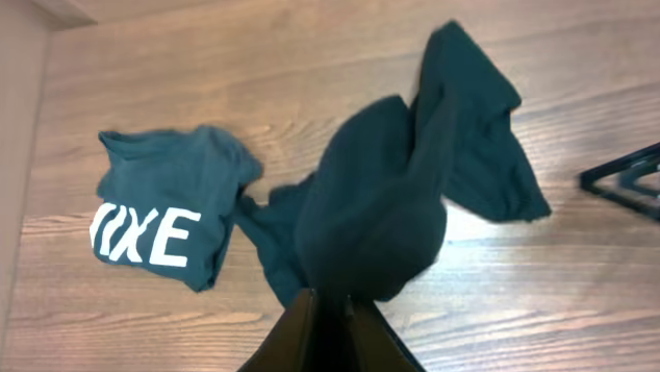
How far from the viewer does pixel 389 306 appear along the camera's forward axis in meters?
0.45

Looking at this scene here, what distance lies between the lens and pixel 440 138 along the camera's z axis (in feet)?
1.45

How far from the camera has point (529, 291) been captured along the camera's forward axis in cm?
41.9

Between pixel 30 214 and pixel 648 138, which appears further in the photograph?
pixel 30 214

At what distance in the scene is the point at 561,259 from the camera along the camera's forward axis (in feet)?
1.37

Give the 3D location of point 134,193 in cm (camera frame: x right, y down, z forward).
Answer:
(-29.2, 1.1, 50.6)

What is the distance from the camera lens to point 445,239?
1.481 feet

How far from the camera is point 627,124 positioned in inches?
17.02

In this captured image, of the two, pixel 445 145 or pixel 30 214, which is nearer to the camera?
pixel 445 145

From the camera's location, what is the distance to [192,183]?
50.4 cm

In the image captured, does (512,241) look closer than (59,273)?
Yes

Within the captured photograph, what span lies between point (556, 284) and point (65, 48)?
0.93m

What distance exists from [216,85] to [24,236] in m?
0.43

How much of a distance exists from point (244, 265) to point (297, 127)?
224 mm

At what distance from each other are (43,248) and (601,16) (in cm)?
95.0

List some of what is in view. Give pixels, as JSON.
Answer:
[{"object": "black T-shirt", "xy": [403, 196]}]

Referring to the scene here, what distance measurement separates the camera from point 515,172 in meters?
0.43

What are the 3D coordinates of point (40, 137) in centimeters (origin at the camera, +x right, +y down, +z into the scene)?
(-54.7, -9.2, 63.6)
